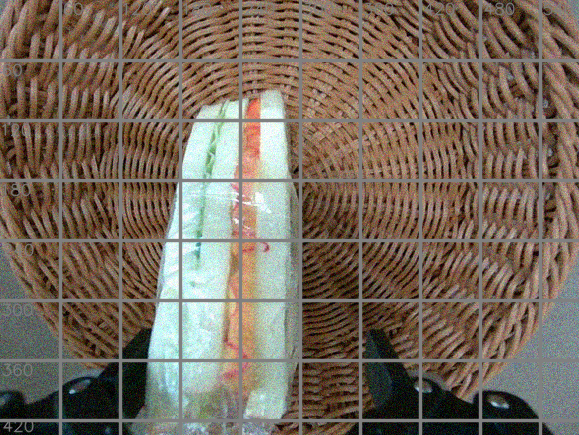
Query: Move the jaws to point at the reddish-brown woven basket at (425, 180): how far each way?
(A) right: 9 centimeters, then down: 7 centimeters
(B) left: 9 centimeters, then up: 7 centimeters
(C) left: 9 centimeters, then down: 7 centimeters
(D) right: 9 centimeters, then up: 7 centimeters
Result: (D) right: 9 centimeters, then up: 7 centimeters
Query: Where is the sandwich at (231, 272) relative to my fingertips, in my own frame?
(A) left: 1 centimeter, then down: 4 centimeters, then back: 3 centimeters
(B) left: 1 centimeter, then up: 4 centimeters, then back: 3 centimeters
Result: (B) left: 1 centimeter, then up: 4 centimeters, then back: 3 centimeters
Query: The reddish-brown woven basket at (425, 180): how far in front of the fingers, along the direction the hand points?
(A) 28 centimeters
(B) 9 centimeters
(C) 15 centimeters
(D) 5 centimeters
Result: (D) 5 centimeters
